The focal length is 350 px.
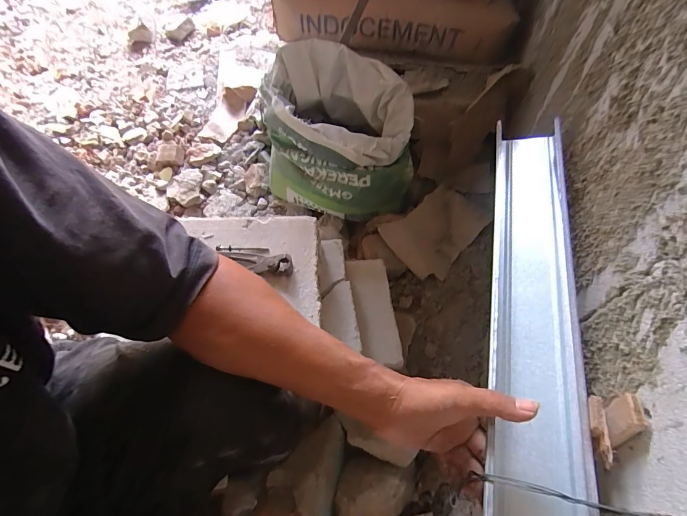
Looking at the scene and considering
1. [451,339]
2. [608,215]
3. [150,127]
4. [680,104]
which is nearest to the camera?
[680,104]

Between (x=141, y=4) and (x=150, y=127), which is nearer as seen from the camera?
(x=150, y=127)

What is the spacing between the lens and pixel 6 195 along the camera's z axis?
18.2 cm

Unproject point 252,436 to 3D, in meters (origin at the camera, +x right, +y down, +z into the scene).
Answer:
(-0.082, 0.160, 0.318)

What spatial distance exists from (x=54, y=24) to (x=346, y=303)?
1.648 metres

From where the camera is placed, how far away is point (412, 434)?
0.304 m

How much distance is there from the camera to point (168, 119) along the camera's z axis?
982 millimetres

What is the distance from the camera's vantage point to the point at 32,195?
0.200 m

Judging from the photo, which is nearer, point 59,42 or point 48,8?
point 59,42

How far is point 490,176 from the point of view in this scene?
0.813m

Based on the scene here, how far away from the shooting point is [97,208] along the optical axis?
0.762 ft

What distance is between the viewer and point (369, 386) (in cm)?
30.2

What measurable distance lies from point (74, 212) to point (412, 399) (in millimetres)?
274

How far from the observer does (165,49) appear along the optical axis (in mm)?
1197

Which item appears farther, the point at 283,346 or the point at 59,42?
the point at 59,42

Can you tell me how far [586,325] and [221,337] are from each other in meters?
0.334

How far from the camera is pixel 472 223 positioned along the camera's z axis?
2.544 feet

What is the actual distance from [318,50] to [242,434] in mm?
646

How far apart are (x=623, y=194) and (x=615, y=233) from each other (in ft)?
0.118

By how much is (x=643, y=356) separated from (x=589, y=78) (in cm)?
36.4

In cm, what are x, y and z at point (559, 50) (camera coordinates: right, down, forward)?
(37.1, -35.7, 61.0)

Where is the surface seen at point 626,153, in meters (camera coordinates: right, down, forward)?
(0.269, -0.099, 0.338)

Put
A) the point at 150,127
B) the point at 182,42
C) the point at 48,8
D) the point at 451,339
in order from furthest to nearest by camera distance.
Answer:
the point at 48,8 → the point at 182,42 → the point at 150,127 → the point at 451,339
